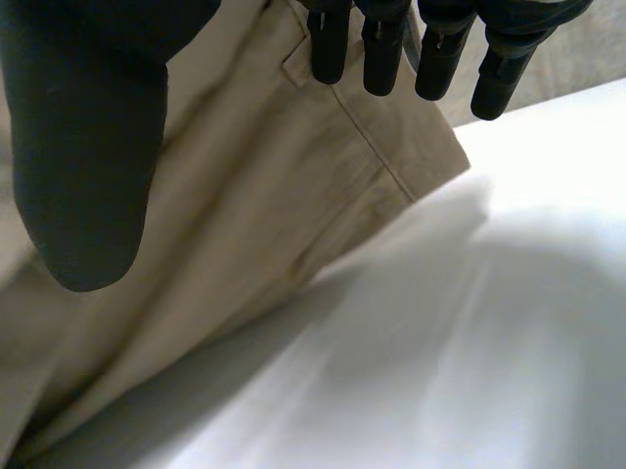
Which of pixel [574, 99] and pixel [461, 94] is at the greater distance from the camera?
pixel [461, 94]
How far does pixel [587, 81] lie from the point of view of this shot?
around 48.1 centimeters
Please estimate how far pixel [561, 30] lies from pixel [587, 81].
around 7.1 centimeters
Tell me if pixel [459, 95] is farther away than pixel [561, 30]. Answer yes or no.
yes
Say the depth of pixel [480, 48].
around 52.5 centimeters
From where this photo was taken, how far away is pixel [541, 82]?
around 50.7 centimeters
